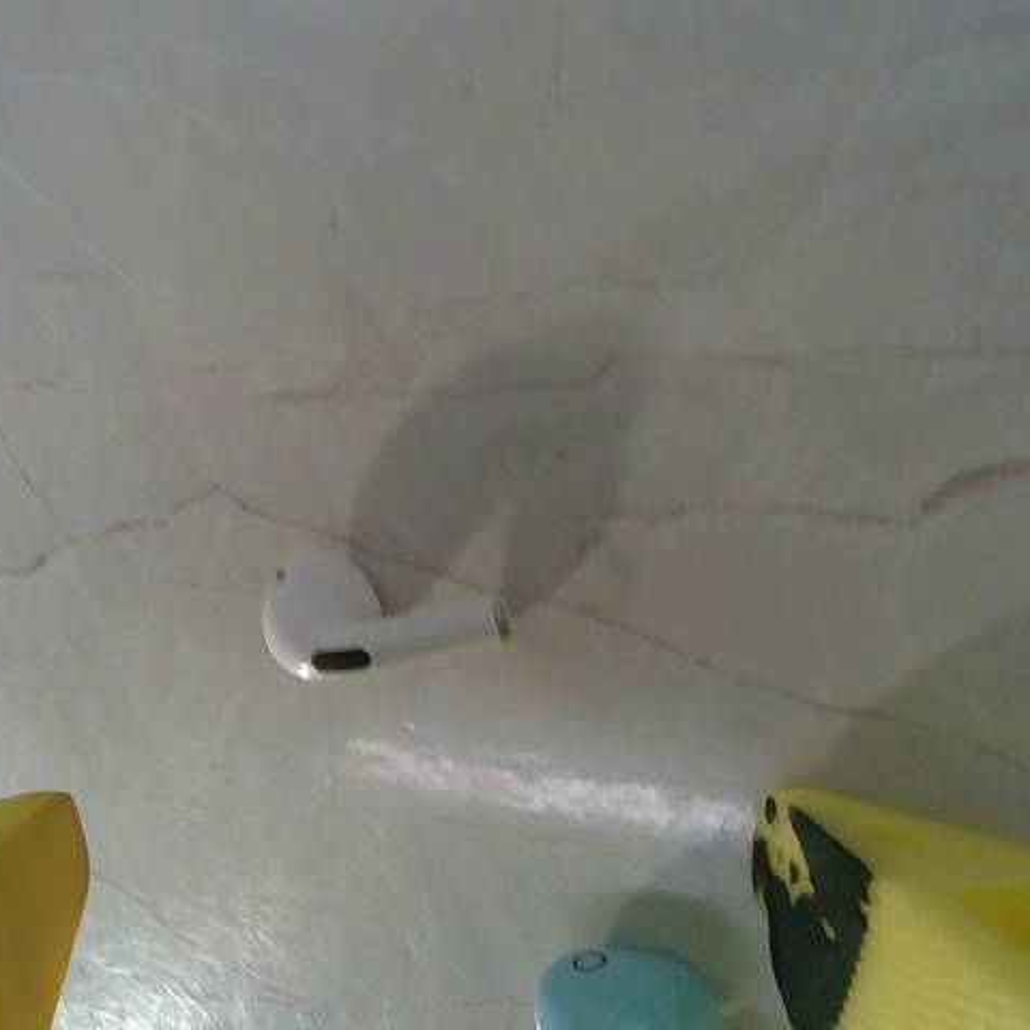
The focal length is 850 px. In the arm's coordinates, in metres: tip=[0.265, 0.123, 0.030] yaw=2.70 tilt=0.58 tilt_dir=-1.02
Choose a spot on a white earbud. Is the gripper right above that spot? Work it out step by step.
White earbud: at (370, 625)
Where the gripper would land: (490, 764)
Error right in the picture ≈ -0.012 m
Error up in the picture ≈ 0.020 m
Picture right, in the arm's axes = (cos(yaw), sin(yaw)) = (cos(2.70), sin(2.70)) = (-0.904, 0.427)
Picture up, in the arm's axes = (-sin(yaw), cos(yaw)) = (-0.427, -0.904)
Move = error right × picture right + error up × picture up = -0.012 × (-0.904, 0.427) + 0.020 × (-0.427, -0.904) = (0.002, -0.023) m
Goal = tip + move = (0.265, 0.123) + (0.002, -0.023) = (0.267, 0.100) m
Length of the move = √(0.002² + (-0.023)²) = 0.023 m
Lined up (within 0.02 m)? 0.023 ≥ 0.02, so no
